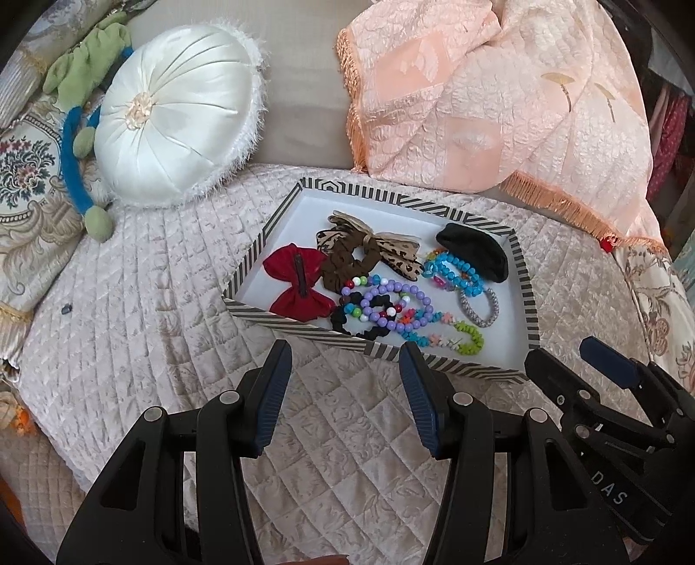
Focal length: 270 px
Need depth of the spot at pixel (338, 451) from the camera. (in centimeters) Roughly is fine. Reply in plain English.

The camera is separated from the spot at pixel (338, 451) by 19 centimeters.

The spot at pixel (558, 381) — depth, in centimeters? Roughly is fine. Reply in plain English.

The spot at pixel (558, 381) sits 9 centimeters from the camera.

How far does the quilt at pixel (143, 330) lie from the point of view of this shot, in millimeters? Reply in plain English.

The distance from the camera to the quilt at pixel (143, 330) is 248 millimeters.

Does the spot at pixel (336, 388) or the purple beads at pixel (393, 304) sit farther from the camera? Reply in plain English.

Looking at the spot at pixel (336, 388) and the purple beads at pixel (393, 304), the one further back is the purple beads at pixel (393, 304).

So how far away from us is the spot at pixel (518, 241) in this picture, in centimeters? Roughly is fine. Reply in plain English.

The range from the camera to the spot at pixel (518, 241) is 32 centimeters.

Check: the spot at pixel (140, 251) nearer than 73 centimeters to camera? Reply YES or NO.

YES

